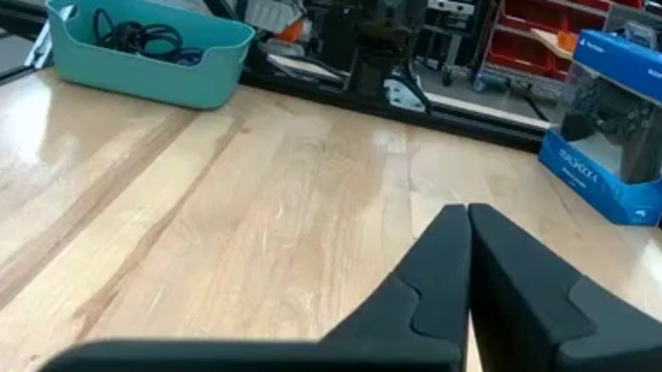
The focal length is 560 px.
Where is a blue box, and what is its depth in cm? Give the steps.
Position in the image: (616, 150)
Endpoints: (591, 205), (653, 50)
Size in the image = sqrt((653 - 591)^2 + (205 - 50)^2) = 167 px
Physical size: about 18.1 cm
Distance = focal length * physical size / size in the image = 560 * 18.1 / 167 = 60.7 cm
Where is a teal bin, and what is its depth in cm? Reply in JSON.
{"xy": [197, 86], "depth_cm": 58.0}
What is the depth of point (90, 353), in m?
0.035
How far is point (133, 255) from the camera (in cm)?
35.1
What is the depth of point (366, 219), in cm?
47.2
